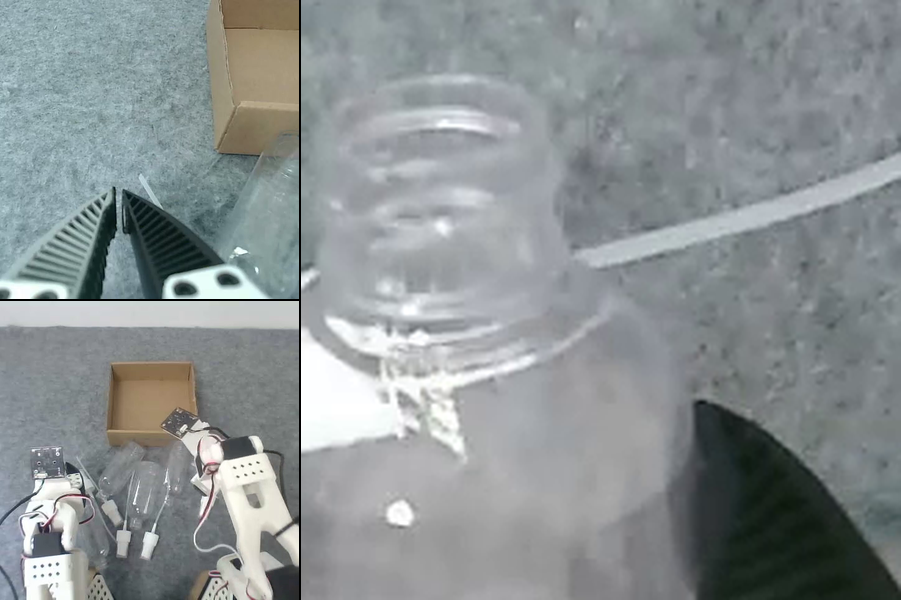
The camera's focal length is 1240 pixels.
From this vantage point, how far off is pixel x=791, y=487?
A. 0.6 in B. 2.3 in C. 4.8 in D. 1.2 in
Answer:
C
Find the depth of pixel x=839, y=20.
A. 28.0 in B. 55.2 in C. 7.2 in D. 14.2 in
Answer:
C
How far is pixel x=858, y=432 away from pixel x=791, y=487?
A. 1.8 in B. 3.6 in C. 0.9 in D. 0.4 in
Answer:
B
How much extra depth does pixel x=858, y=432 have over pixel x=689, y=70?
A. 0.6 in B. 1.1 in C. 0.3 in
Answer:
B
